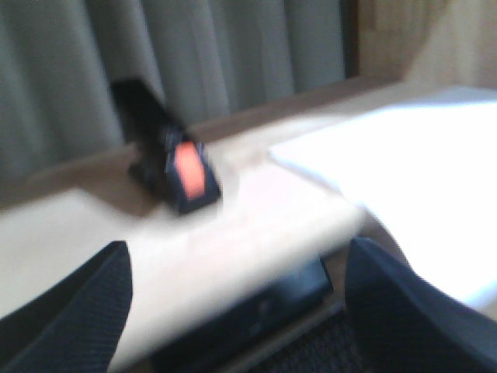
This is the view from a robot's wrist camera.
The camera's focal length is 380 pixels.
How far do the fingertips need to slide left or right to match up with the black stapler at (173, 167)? Something like 4.6 cm left.
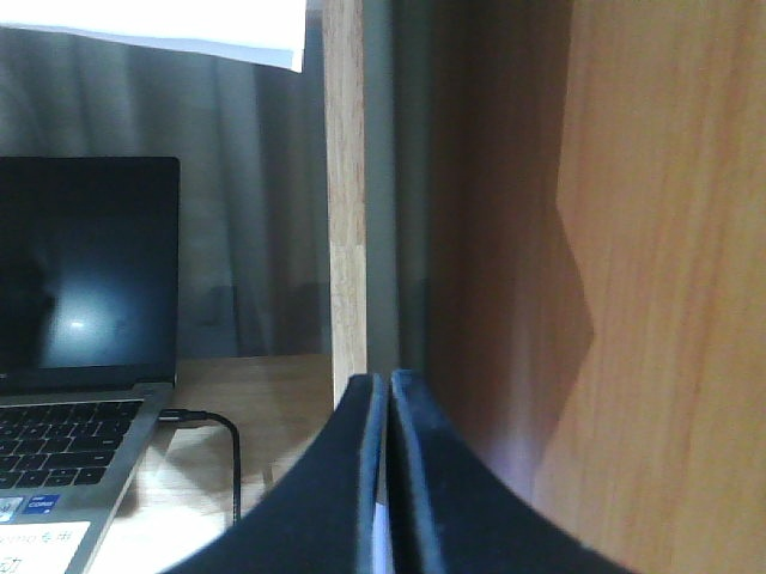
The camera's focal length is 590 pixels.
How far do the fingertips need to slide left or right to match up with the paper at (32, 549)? Something like 20.5 cm left.
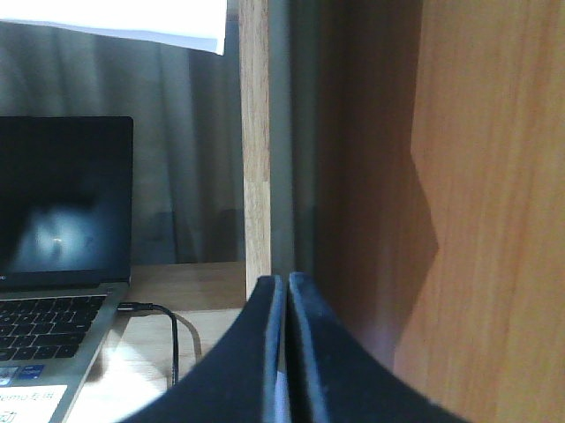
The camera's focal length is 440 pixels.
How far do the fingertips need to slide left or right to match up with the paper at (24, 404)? Something like 20.6 cm left.
